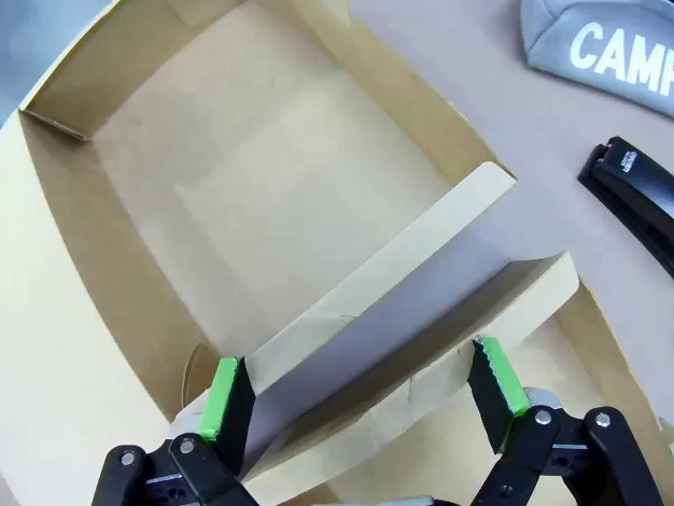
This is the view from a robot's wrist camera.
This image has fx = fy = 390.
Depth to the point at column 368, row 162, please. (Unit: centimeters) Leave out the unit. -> 24.4
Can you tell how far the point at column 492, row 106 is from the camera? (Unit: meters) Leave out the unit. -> 0.237
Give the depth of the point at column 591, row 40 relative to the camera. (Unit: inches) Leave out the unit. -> 8.1
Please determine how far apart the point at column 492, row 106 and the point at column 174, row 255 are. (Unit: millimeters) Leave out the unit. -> 240
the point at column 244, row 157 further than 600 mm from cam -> No.
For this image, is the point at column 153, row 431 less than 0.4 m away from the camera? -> Yes.
